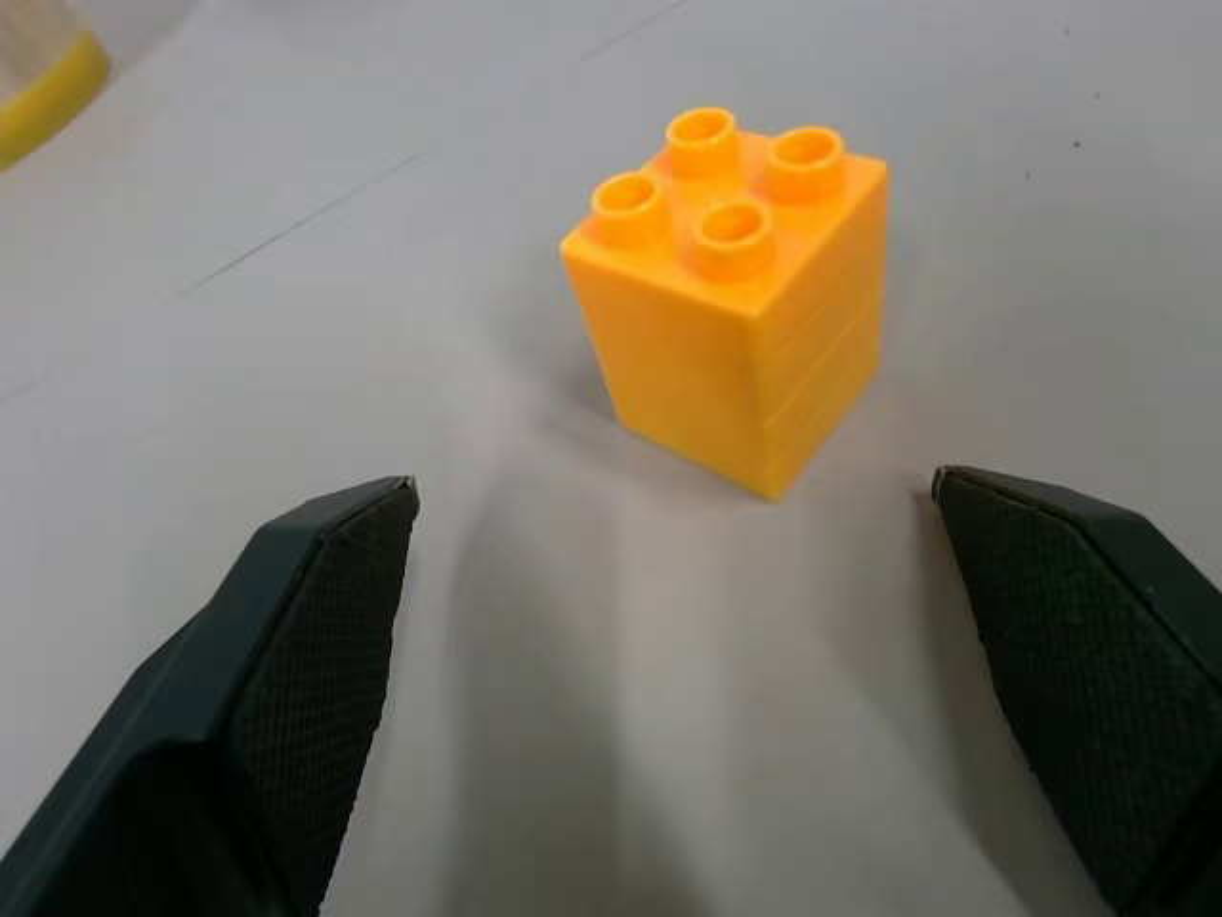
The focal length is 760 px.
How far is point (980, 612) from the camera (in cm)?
8.7
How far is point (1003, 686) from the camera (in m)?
0.08
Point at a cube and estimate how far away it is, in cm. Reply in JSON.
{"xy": [736, 298], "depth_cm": 8.2}
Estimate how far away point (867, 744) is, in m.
0.09
